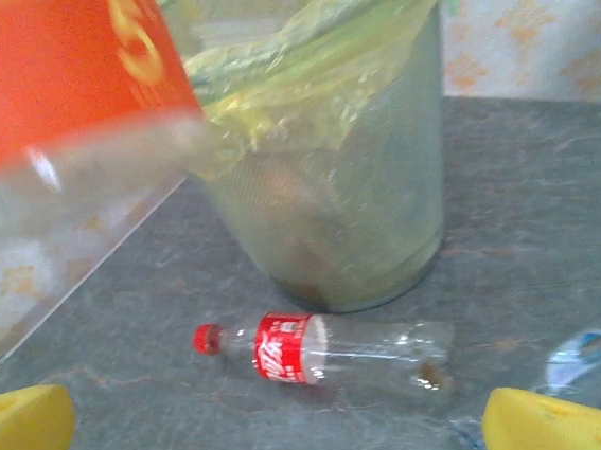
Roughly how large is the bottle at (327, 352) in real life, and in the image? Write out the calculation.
Real span ≈ 23.3 cm
Edges: (194, 343), (446, 361)
Span in pixels = √((446 − 194)² + (361 − 343)²) = 253 px
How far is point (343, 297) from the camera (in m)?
0.397
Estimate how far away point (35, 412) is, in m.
0.080
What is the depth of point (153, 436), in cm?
40.9
